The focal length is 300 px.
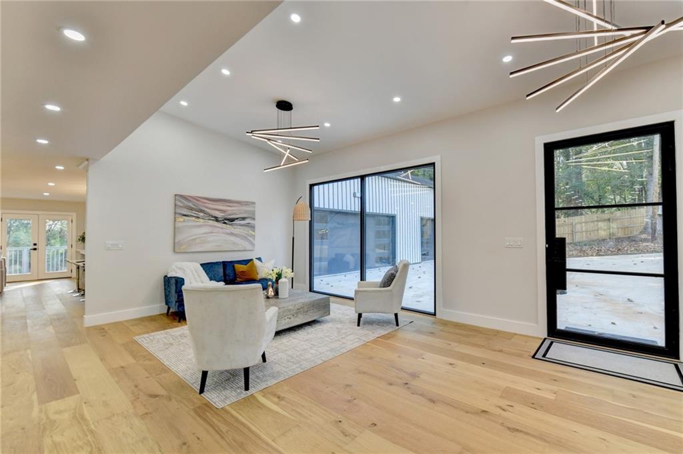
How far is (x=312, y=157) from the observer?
6.88 meters

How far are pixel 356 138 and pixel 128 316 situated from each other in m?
4.95

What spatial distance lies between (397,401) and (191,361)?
7.11ft

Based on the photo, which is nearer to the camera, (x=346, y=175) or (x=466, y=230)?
(x=466, y=230)

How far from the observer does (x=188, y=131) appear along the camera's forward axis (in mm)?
5402

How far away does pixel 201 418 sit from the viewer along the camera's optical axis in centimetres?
217

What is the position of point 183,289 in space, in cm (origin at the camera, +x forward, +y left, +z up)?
(241, 129, -51)

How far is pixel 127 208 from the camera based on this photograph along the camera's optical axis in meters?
4.75

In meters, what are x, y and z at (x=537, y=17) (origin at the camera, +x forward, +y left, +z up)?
(2.57, -1.70, 1.82)

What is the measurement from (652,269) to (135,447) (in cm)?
505

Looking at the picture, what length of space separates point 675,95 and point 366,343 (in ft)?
14.2

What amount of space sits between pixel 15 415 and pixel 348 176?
5.33 metres

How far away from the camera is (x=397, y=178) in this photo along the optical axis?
5.52m

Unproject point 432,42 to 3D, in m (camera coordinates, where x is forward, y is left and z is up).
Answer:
(2.93, -0.90, 1.83)

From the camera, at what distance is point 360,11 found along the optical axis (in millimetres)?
2531

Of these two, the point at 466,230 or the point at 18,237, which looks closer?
the point at 466,230

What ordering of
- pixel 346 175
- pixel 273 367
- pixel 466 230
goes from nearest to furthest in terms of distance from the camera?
1. pixel 273 367
2. pixel 466 230
3. pixel 346 175

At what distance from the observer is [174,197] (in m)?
5.21

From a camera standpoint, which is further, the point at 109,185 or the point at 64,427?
the point at 109,185

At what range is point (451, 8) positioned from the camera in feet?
8.16

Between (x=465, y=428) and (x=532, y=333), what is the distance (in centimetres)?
246

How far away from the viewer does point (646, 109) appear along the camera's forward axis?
3.26 m

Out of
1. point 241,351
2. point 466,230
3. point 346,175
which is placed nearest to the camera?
point 241,351
